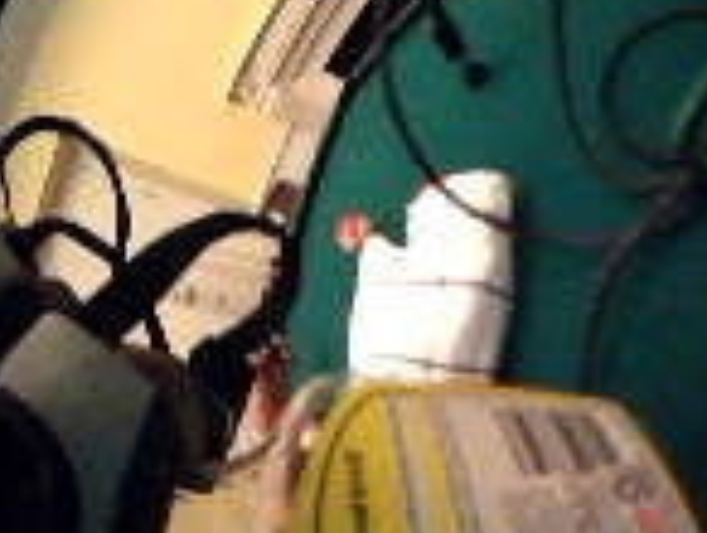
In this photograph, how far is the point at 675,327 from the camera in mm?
150

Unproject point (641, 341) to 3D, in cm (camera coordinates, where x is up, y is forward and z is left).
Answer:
(-4.4, 16.7, -14.7)

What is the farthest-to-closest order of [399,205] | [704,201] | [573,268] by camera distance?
[399,205], [573,268], [704,201]

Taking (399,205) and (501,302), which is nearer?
(501,302)

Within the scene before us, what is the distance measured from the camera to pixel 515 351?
25.8 cm

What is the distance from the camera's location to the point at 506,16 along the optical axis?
0.458 metres

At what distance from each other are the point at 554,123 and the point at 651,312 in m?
0.193

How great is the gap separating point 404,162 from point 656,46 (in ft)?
1.308

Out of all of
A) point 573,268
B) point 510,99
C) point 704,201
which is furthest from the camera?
point 510,99

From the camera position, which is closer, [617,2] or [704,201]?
[704,201]

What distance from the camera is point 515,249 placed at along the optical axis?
0.927ft

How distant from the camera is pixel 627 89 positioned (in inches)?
8.65

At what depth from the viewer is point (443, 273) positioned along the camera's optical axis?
0.260 meters

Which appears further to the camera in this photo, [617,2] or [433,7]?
[433,7]

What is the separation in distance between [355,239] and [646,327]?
0.454 meters

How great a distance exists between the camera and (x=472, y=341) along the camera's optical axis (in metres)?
0.246

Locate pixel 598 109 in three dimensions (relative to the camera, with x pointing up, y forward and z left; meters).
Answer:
(0.123, 0.243, -0.174)

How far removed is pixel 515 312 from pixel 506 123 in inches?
7.92

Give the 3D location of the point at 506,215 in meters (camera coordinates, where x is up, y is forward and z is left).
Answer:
(0.037, 0.272, -0.109)

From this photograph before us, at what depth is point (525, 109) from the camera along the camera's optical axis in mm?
334

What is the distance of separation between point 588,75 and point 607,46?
0.115ft

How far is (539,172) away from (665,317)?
167 mm

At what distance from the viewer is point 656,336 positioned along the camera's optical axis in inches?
6.28
